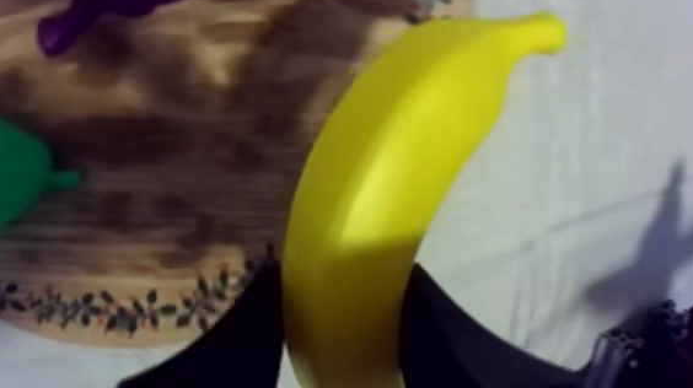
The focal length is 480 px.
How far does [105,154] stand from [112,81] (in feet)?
0.109

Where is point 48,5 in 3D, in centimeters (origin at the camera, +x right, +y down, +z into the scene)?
(-12.7, -8.1, 16.2)

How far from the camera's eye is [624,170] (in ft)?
0.947

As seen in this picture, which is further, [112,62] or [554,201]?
[554,201]

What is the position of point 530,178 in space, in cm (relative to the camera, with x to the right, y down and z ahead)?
(10.8, -0.9, 26.6)

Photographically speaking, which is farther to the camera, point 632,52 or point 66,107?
point 632,52

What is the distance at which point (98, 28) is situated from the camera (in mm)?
172

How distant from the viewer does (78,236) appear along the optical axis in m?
0.204

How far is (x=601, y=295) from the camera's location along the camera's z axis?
1.071 feet

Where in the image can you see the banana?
(399, 190)

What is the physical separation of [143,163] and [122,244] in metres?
0.043

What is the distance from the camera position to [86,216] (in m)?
0.202

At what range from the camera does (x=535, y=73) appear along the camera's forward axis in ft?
0.798

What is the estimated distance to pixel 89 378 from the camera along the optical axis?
0.234m

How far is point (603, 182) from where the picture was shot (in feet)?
0.938

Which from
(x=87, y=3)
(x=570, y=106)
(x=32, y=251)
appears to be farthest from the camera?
(x=570, y=106)

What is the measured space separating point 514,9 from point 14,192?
25.3 cm

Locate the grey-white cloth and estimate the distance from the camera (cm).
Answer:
(608,104), 26.6 cm

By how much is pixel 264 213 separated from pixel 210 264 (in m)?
0.038
